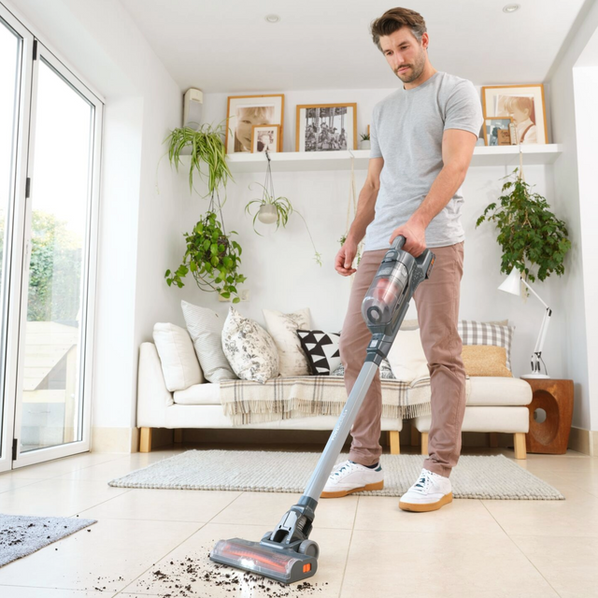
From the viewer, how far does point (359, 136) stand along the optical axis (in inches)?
159

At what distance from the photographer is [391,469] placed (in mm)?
2426

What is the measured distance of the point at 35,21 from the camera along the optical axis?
8.73 feet

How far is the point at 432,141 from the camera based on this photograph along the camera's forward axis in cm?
187

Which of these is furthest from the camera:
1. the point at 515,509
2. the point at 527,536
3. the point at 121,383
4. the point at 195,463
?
the point at 121,383

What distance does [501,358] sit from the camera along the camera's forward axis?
3.21 meters

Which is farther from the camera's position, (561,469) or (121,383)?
(121,383)

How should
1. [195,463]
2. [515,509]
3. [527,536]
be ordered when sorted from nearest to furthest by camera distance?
[527,536]
[515,509]
[195,463]

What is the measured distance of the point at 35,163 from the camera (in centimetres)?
270

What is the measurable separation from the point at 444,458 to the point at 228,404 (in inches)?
57.1

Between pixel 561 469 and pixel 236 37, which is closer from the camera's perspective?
pixel 561 469

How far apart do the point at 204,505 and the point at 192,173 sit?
278 cm

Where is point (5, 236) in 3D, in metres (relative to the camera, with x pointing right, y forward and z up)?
(-1.22, 2.47, 0.26)

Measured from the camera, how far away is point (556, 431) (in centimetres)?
318

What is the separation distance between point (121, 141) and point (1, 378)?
153 centimetres

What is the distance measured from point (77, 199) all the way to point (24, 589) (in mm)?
2363

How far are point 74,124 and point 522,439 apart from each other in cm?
281

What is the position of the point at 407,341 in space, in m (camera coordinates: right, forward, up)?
(0.58, 3.17, -0.23)

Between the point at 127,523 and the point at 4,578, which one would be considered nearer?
the point at 4,578

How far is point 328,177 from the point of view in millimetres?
4125

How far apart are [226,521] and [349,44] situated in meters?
2.90

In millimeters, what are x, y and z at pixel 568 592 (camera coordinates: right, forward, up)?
(495, 1089, -540)

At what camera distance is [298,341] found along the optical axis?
354 centimetres
